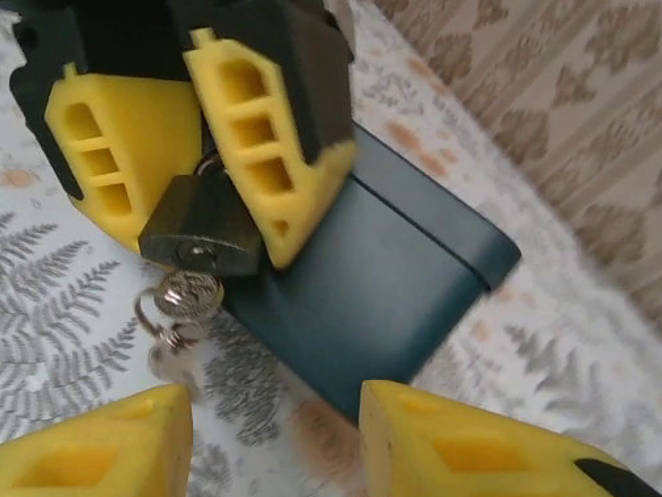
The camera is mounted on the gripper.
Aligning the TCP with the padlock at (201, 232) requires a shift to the left.
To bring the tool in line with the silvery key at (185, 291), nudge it left.
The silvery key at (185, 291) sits 0.135 m from the camera.
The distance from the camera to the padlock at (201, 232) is 0.129 m.
